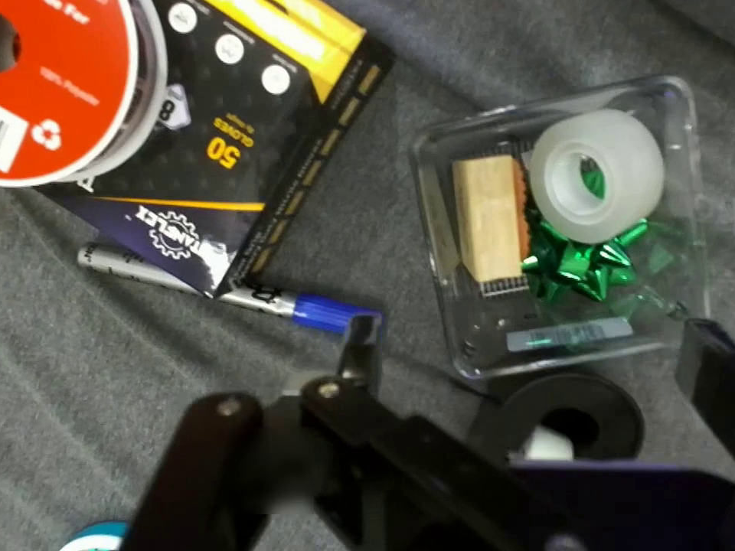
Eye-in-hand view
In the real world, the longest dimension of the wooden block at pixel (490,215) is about 2.1 inches.
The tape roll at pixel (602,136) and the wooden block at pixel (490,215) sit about 2.2 inches from each other.
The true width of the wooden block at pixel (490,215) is 1.2 inches.
